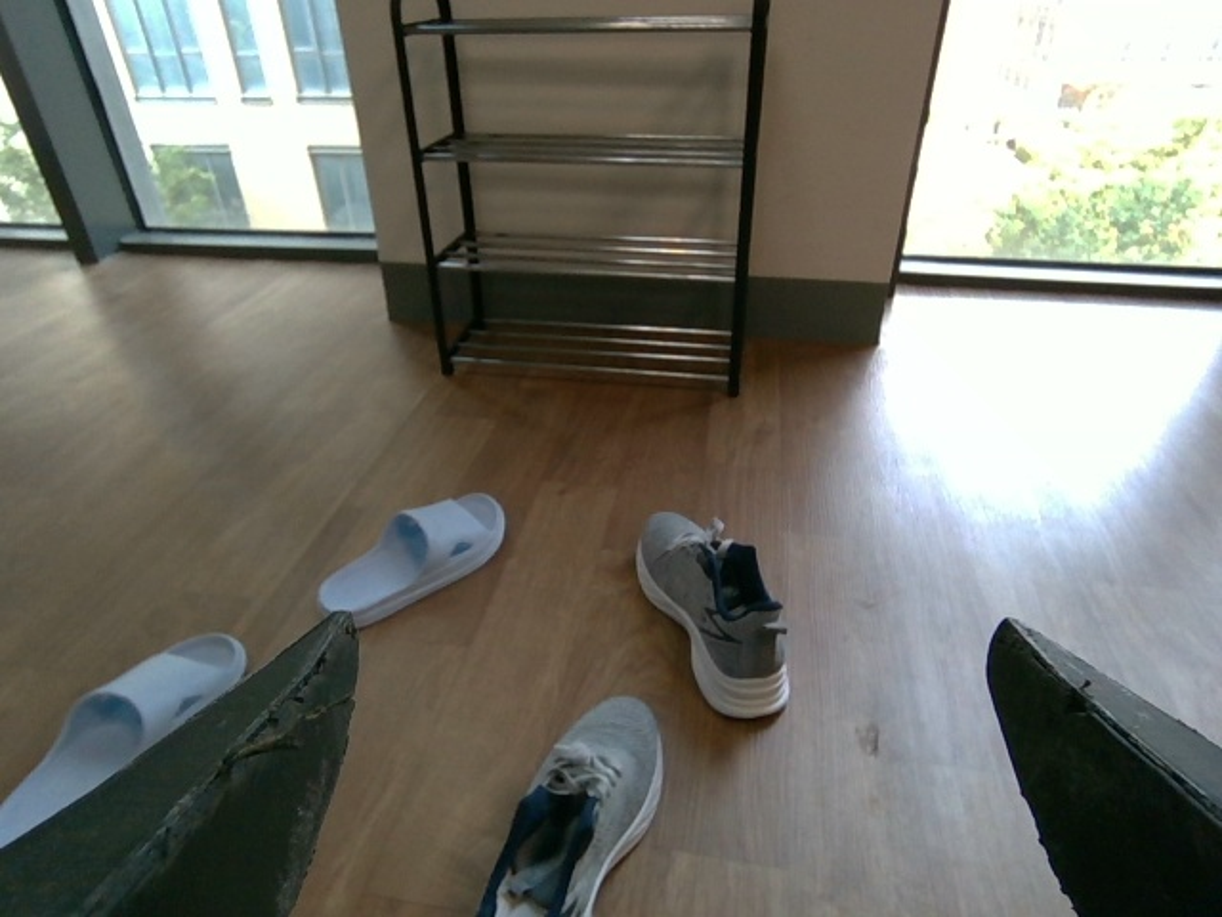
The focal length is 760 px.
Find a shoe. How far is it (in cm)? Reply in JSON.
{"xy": [697, 574], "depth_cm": 74.4}
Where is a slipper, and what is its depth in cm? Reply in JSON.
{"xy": [430, 545], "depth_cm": 83.9}
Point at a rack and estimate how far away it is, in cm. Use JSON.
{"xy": [701, 354], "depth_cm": 141.3}
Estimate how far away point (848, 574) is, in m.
0.890
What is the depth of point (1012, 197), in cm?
174.5
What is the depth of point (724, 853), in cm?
61.8
